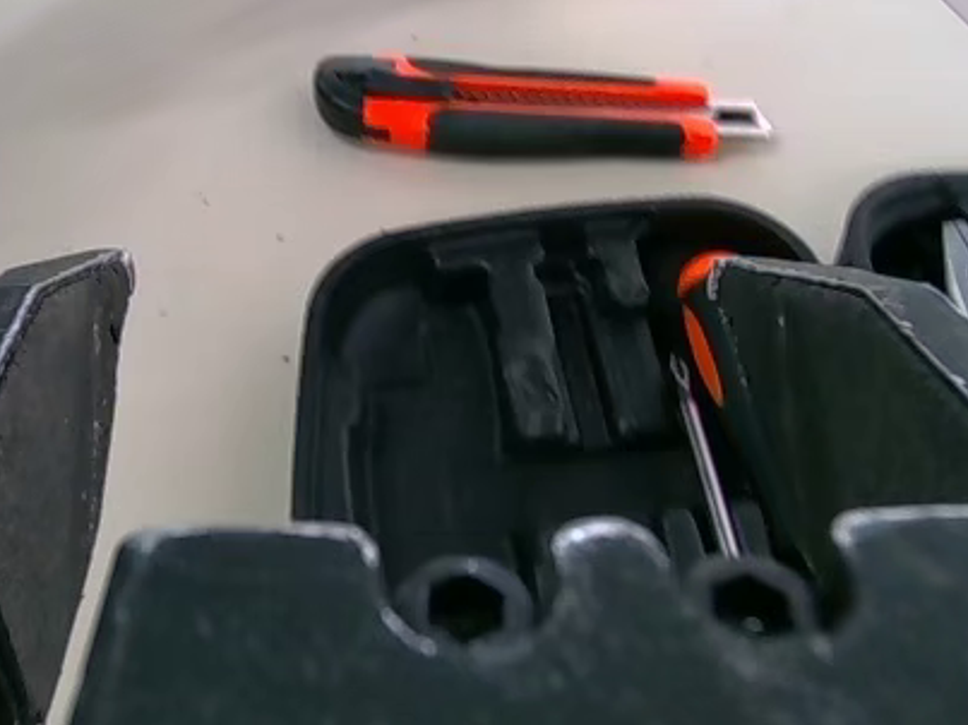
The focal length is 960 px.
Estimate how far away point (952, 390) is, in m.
0.065
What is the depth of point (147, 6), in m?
0.391
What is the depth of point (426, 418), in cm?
25.4
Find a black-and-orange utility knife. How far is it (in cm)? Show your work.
Pixel: (402, 102)
Edges: (316, 95), (768, 133)
Apparent size = √((768 − 316)² + (133 − 95)²) = 454 px
Real size ≈ 15.4 cm
Depth = focal length × real size ÷ apparent size = 960 × 15.4 ÷ 454 = 32.6 cm
